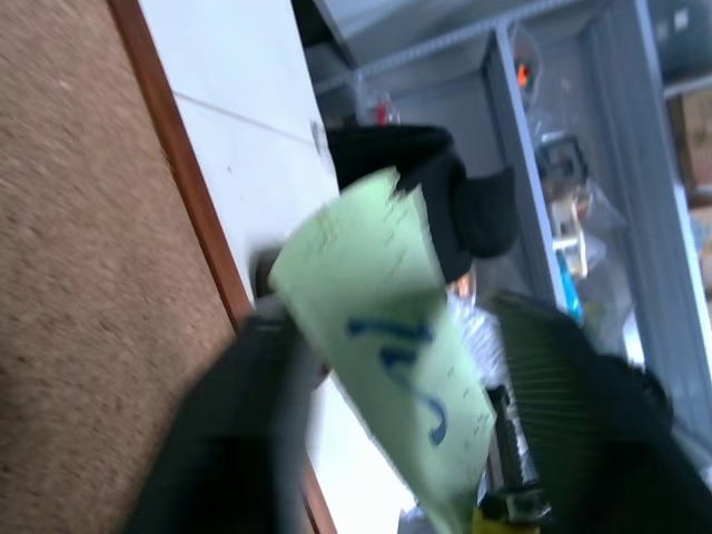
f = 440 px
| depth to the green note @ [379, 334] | 9 centimeters |
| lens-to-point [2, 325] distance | 10 centimeters |
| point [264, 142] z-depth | 33 centimeters |
